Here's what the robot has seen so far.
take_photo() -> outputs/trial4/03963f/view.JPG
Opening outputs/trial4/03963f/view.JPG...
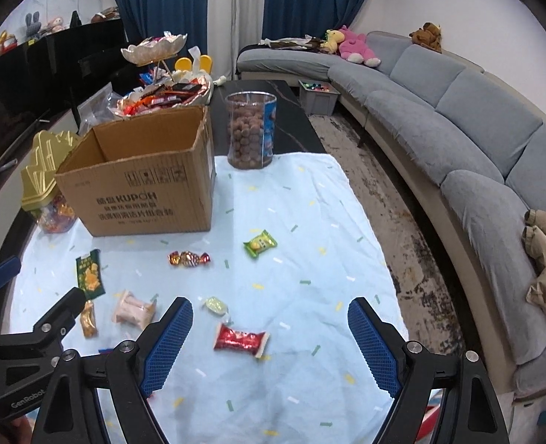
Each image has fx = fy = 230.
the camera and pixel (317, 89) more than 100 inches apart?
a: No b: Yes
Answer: a
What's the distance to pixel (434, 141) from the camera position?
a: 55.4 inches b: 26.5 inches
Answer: b
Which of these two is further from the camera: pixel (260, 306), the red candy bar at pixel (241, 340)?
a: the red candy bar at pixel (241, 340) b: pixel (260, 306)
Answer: b
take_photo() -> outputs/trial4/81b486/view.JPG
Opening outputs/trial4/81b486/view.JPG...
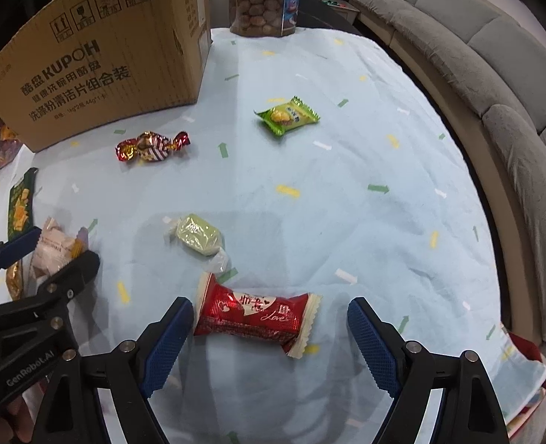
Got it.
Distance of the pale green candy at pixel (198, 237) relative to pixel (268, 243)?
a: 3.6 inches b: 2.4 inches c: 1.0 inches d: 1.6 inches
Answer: d
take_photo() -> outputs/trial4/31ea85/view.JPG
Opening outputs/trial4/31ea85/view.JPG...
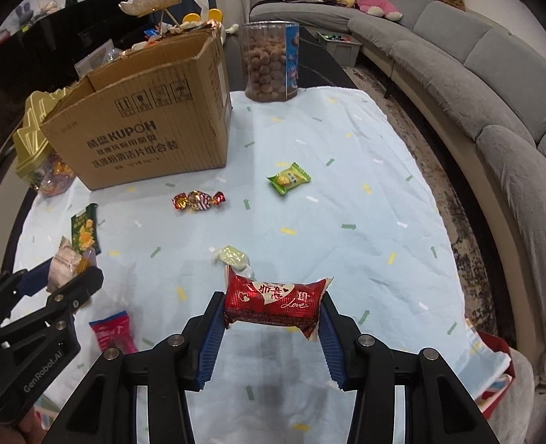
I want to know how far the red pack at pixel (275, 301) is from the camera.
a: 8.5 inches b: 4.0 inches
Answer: b
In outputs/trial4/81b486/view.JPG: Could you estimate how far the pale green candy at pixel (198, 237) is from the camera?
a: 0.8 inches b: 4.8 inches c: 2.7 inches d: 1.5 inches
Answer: b
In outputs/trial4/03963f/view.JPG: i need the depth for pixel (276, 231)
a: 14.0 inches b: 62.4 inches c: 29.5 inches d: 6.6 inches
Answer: a
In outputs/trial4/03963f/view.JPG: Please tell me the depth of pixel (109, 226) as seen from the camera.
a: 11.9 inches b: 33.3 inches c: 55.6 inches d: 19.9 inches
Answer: a
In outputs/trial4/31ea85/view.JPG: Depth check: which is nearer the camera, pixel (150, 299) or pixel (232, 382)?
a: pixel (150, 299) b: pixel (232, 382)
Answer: b
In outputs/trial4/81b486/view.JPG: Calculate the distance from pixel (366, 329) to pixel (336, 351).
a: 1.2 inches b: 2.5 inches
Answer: a
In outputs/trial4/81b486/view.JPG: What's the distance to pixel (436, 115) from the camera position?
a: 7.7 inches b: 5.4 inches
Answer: a
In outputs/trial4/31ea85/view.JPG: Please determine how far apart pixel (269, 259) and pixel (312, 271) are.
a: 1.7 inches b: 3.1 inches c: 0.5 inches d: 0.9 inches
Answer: a
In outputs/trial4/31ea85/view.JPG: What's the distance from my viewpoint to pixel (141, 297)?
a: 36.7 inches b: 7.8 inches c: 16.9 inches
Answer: b
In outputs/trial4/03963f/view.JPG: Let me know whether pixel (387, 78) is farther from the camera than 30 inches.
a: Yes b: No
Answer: a
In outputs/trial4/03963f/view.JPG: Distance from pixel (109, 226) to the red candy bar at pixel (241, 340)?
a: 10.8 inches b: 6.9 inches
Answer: a
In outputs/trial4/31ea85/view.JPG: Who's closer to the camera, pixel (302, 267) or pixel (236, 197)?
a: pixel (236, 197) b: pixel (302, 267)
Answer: b
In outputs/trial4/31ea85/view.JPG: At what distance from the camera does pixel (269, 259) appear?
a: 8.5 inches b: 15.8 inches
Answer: a
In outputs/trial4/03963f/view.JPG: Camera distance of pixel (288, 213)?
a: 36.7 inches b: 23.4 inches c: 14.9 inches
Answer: c
